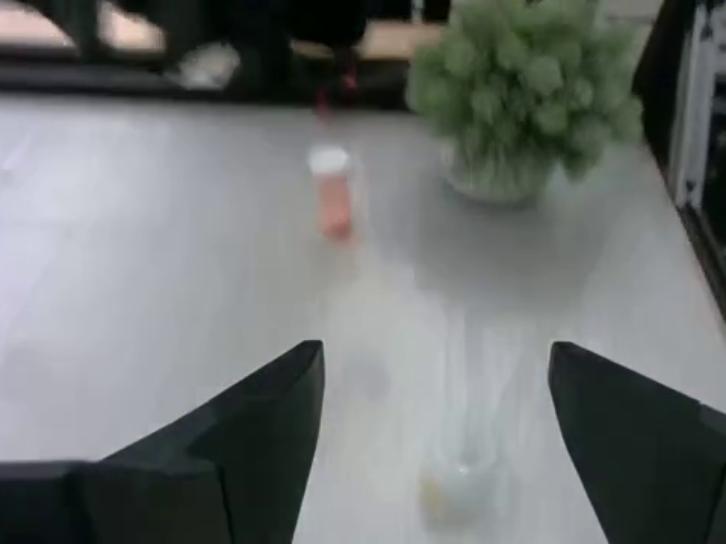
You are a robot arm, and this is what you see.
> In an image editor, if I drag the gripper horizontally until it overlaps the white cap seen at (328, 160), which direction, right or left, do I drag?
Left
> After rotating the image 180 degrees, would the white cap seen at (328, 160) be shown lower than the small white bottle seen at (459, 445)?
Yes
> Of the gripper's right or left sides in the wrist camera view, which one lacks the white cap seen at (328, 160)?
Right
